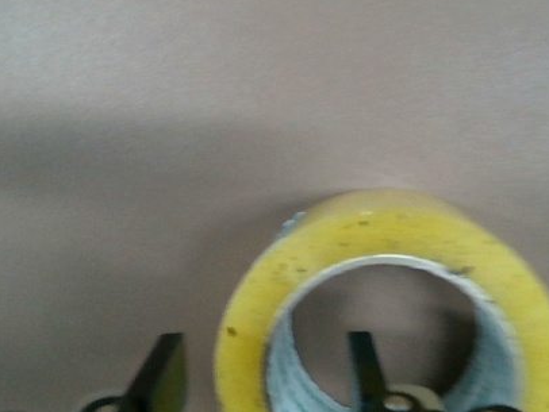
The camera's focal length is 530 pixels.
[request] What's the depth of the brown table at pixel (271, 2) in this frame (millimetres)?
[reply] 193
[request] How far back from the lens is point (150, 250) (millimetres)?
[reply] 214
[request] point (75, 322) vs point (479, 84), which is further away
[reply] point (75, 322)
[request] Quick one: depth of point (469, 351) (millimetres)?
[reply] 196
[request] Tell me if point (107, 265) is beyond 100 millimetres from the camera. Yes or no?
[reply] Yes
